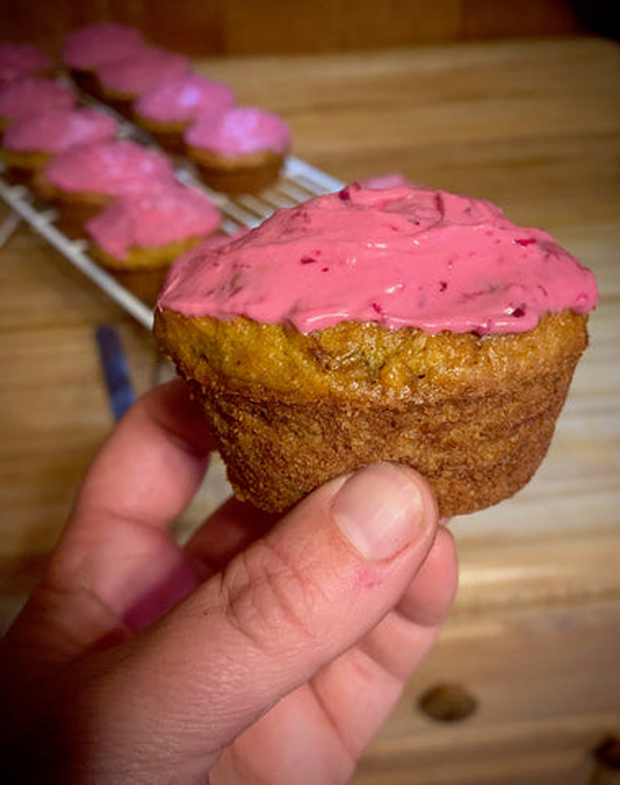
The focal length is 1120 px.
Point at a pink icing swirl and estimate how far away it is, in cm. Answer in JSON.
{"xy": [385, 265], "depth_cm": 18.5}
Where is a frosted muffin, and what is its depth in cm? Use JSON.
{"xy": [381, 344], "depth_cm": 18.5}
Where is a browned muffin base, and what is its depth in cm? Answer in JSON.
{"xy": [378, 403], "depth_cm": 18.8}
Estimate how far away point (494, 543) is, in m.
0.270
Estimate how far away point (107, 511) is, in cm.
26.5
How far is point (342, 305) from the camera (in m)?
0.182
